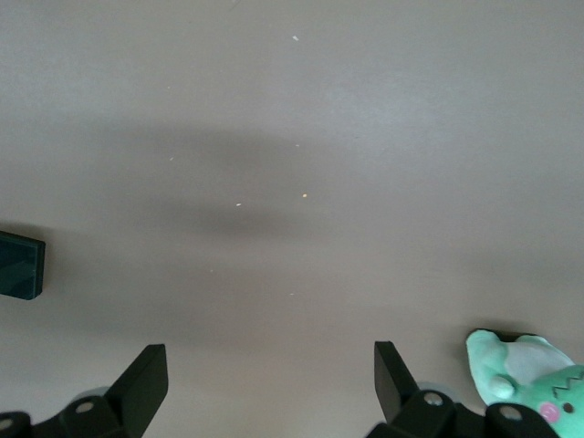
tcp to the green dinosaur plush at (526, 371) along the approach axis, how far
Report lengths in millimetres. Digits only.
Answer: 200
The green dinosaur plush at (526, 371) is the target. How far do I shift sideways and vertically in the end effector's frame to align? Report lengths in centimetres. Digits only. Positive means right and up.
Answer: 26.5, -12.9
